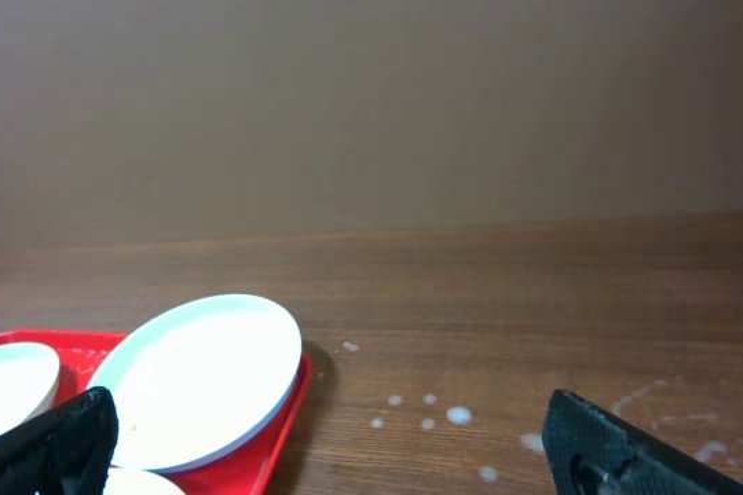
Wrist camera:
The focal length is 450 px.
Check: the plate at (198, 373) lies to the left of the end effector? Write 1 for yes and 0 for no. 1
Does the red tray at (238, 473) sit on the left-hand side of the gripper in this picture? Write 1 for yes and 0 for no. 1
Is the gripper going to be short of the plate at (198, 373) even after moving 10cm in the direction it points? Write 1 for yes and 0 for no. 1
How far should I advance the hand so its fingertips are level with the red tray? A rough figure will do. 14cm.
